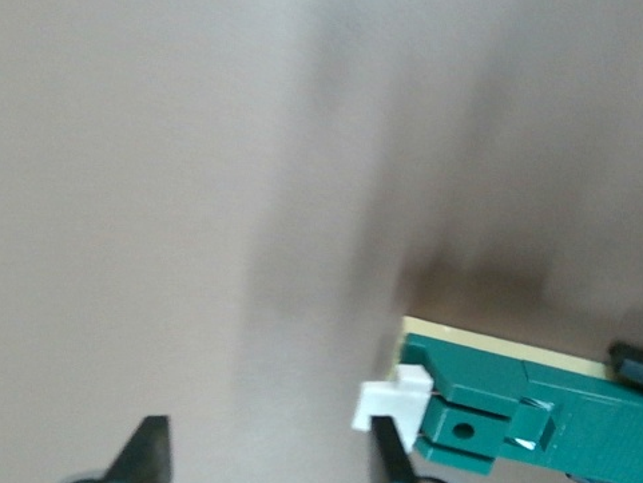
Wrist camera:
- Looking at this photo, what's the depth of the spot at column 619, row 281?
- Roughly 22.9 centimetres from the viewpoint.
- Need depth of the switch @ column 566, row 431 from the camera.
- 22.0 centimetres from the camera.
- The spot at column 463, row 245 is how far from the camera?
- About 23.3 centimetres.
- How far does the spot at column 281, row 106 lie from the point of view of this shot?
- Roughly 22.3 centimetres from the viewpoint.
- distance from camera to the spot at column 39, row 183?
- That's 25.1 centimetres.
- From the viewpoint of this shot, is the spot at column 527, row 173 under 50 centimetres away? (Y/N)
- Y
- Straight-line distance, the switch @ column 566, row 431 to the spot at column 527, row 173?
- Best guess: 11.1 centimetres.
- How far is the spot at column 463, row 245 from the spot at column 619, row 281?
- About 6.9 centimetres, straight-line.
